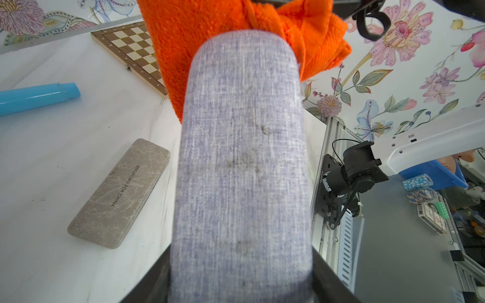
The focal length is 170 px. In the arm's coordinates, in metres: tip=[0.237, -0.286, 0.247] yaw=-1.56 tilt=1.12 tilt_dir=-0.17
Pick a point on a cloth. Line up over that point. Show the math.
Cloth: pixel (210, 31)
Where the gripper would land: (240, 243)
Gap right in the picture ~ -0.038 m
Gap up in the picture ~ 0.084 m
Picture right, in the arm's axes = (cos(yaw), sin(yaw)) = (cos(-1.56), sin(-1.56)) = (0.011, -1.000)
Picture up, in the arm's axes = (-sin(yaw), cos(yaw)) = (1.000, 0.011)
Move = gap right * picture right + gap up * picture up = -0.038 * (0.011, -1.000) + 0.084 * (1.000, 0.011) = (0.084, 0.039) m
New position = tip + move = (0.237, -0.286) + (0.084, 0.039) = (0.321, -0.247) m
Distance to move = sqrt(0.084**2 + 0.039**2) = 0.093 m
Lined up already (within 0.02 m)? 0.093 >= 0.02, so no
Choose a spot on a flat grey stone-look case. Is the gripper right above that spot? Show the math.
Flat grey stone-look case: pixel (118, 194)
Where the gripper would land: (240, 243)
Gap right in the picture ~ -0.125 m
Gap up in the picture ~ 0.082 m
Picture right, in the arm's axes = (cos(yaw), sin(yaw)) = (cos(-1.56), sin(-1.56)) = (0.011, -1.000)
Picture up, in the arm's axes = (-sin(yaw), cos(yaw)) = (1.000, 0.011)
Move = gap right * picture right + gap up * picture up = -0.125 * (0.011, -1.000) + 0.082 * (1.000, 0.011) = (0.081, 0.126) m
New position = tip + move = (0.237, -0.286) + (0.081, 0.126) = (0.318, -0.160) m
Distance to move = sqrt(0.081**2 + 0.126**2) = 0.150 m
Lined up (within 0.02 m)? 0.150 >= 0.02, so no
